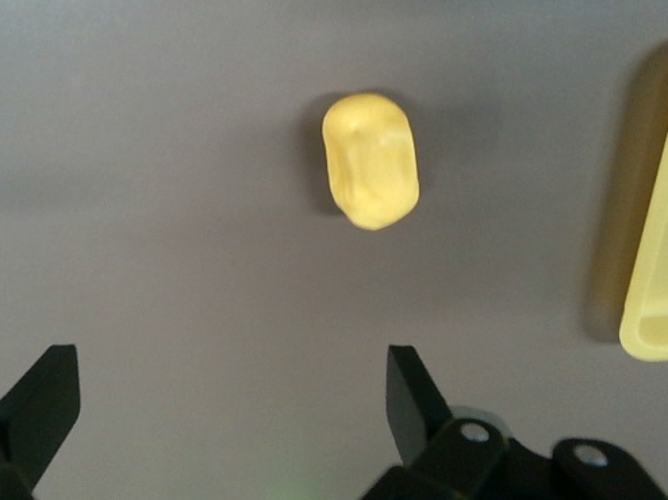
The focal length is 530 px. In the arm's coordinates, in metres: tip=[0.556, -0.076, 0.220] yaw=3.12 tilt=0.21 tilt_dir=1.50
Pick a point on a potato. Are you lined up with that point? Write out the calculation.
Potato: at (371, 160)
Spot straight below the gripper: (254, 180)
Offset right in the picture ≈ 0.071 m
Offset up in the picture ≈ 0.028 m
Picture right, in the arm's axes = (cos(yaw), sin(yaw)) = (cos(3.12), sin(3.12)) = (-1.000, 0.022)
Picture up, in the arm's axes = (-sin(yaw), cos(yaw)) = (-0.022, -1.000)
Move = offset right * picture right + offset up * picture up = 0.071 * (-1.000, 0.022) + 0.028 * (-0.022, -1.000) = (-0.072, -0.026) m
New position = tip + move = (0.556, -0.076) + (-0.072, -0.026) = (0.484, -0.102) m
Distance to move = sqrt((-0.072)^2 + (-0.026)^2) = 0.077 m
Lined up (within 0.02 m)? 0.077 >= 0.02, so no
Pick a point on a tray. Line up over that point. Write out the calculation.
Tray: at (657, 258)
Spot straight below the gripper: (254, 180)
Offset right in the picture ≈ 0.308 m
Offset up in the picture ≈ -0.071 m
Picture right, in the arm's axes = (cos(yaw), sin(yaw)) = (cos(3.12), sin(3.12)) = (-1.000, 0.022)
Picture up, in the arm's axes = (-sin(yaw), cos(yaw)) = (-0.022, -1.000)
Move = offset right * picture right + offset up * picture up = 0.308 * (-1.000, 0.022) + (-0.071) * (-0.022, -1.000) = (-0.306, 0.078) m
New position = tip + move = (0.556, -0.076) + (-0.306, 0.078) = (0.250, 0.002) m
Distance to move = sqrt((-0.306)^2 + 0.078^2) = 0.316 m
Lined up before the move (within 0.02 m)? 0.316 >= 0.02, so no
